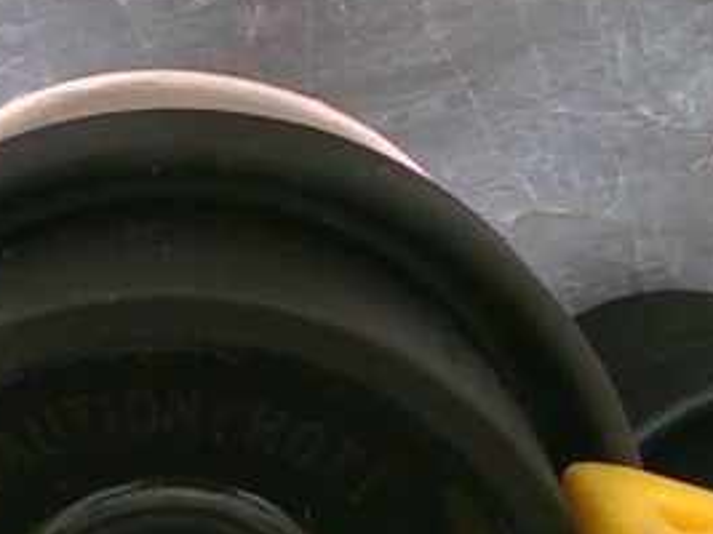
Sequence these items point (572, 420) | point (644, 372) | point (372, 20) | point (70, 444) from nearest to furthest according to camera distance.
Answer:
point (70, 444) → point (572, 420) → point (644, 372) → point (372, 20)

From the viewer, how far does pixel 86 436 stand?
0.078 metres

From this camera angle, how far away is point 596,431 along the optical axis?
0.099 m

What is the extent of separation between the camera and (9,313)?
0.244 ft

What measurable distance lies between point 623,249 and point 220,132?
174 millimetres

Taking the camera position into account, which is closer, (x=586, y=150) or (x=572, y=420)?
(x=572, y=420)

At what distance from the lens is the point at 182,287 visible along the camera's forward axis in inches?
3.02

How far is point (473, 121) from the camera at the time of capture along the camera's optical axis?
237 millimetres

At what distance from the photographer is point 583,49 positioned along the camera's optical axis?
9.38 inches

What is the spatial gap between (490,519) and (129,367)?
2.9 centimetres

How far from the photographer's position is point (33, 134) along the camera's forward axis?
0.086 meters

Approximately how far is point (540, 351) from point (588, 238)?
0.506 feet

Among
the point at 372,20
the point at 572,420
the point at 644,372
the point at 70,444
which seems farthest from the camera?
the point at 372,20

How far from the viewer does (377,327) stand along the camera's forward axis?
0.081 m

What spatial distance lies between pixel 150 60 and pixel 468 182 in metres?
0.076

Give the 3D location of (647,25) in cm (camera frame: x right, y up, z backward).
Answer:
(6.4, 5.4, -23.9)

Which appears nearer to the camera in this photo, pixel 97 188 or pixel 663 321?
pixel 97 188

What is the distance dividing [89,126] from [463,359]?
36mm

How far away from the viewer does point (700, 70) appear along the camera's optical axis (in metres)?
0.243

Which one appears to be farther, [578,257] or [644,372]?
[578,257]

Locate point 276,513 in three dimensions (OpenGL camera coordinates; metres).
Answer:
(-0.006, -0.018, -0.081)

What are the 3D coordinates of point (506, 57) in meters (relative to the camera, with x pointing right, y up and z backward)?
(0.033, 0.047, -0.236)
